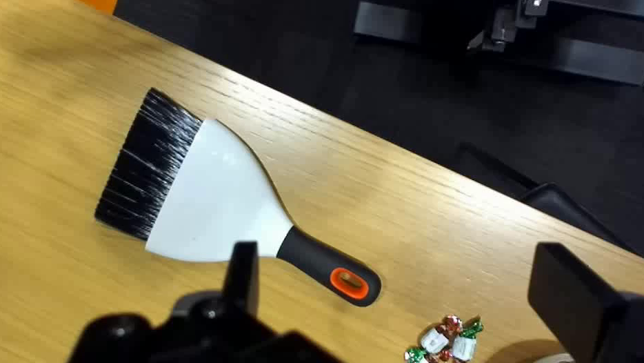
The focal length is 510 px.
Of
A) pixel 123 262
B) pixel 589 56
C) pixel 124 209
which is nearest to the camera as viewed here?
pixel 124 209

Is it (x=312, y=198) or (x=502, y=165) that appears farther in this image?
(x=502, y=165)

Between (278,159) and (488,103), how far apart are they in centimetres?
90.6

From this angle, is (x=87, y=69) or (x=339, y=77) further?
(x=339, y=77)

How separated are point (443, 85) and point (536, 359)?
0.885 metres

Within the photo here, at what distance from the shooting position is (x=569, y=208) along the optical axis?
0.926m

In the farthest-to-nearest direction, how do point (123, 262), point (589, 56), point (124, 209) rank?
1. point (589, 56)
2. point (123, 262)
3. point (124, 209)

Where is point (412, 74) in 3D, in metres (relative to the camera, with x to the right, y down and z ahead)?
(0.222, -0.264, 1.274)

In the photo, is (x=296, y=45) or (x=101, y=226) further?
(x=296, y=45)

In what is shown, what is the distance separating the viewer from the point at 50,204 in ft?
1.708

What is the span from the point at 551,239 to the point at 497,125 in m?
0.838

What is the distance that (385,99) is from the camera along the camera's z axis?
1283mm

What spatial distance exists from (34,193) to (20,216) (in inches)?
1.19

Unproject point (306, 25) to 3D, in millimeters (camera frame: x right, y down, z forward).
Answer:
(-40, -387, 1282)

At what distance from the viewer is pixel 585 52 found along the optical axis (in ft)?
3.887

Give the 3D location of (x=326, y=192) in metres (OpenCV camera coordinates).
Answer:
(0.004, 0.011, 0.498)

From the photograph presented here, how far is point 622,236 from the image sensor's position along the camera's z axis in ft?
4.172

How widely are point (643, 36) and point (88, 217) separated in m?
1.287

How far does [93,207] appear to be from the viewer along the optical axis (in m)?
0.517

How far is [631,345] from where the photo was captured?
0.319ft

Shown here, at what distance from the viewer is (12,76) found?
1.691ft

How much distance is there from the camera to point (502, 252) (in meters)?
0.488

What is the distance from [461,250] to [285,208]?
0.574ft
